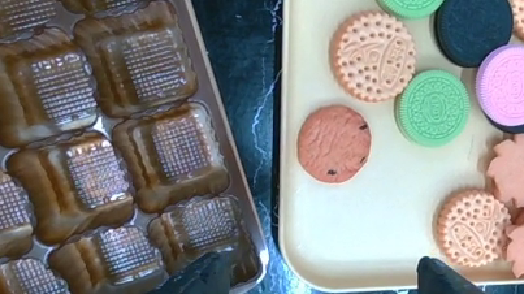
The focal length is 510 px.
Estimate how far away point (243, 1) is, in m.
0.267
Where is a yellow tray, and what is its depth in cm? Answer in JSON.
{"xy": [354, 236], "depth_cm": 30.1}
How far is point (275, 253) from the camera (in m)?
0.294
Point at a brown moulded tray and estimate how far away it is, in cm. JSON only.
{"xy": [74, 142], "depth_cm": 24.4}
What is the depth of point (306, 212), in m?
0.292
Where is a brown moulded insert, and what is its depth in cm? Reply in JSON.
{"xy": [34, 80], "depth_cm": 23.8}
